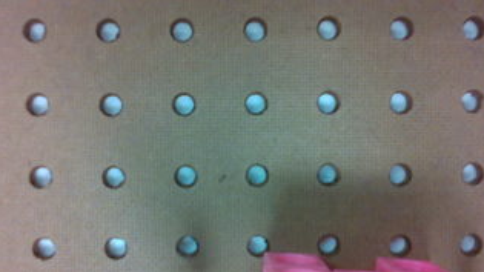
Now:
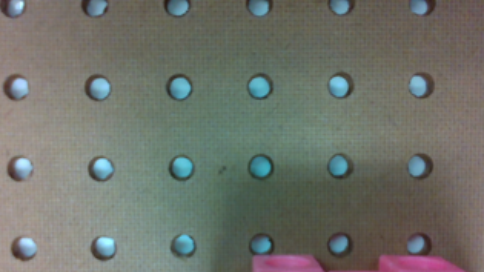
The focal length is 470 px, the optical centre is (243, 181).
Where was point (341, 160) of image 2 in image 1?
[330, 169]
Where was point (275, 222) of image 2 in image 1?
[270, 225]
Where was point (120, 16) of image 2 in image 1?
[131, 41]
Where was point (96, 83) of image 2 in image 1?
[109, 101]
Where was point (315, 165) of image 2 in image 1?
[306, 173]
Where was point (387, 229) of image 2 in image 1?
[371, 232]
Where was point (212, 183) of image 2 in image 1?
[213, 190]
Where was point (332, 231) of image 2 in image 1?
[322, 233]
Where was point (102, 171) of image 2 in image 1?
[114, 179]
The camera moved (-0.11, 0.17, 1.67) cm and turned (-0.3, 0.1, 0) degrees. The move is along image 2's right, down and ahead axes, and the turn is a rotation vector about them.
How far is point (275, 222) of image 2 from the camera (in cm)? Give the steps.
Match in image 1: (270, 225)
Lens distortion: small
Corrected for the turn = (270, 225) rotated by (0.3, -0.1, 0) degrees = (269, 223)
Disparity in x = 269 − 275 = -6 px, too small to triangulate
Estimated depth ≈ 15.1 cm
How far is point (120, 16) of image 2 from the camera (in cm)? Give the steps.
Match in image 1: (131, 41)
Lens distortion: small
Corrected for the turn = (131, 41) rotated by (0.3, -0.1, 0) degrees = (130, 38)
Disparity in y = 38 − 16 = 22 px
Pixels from centre = 38 − 181 = -143 px
Depth = (focal length × move down − pixels from centre × move ahead) / disparity = (470 × 0.17 − (-143) × 1.67) / 22 = (79.9 − (-238.81)) / 22 = 318.71 / 22 = 14.5 cm
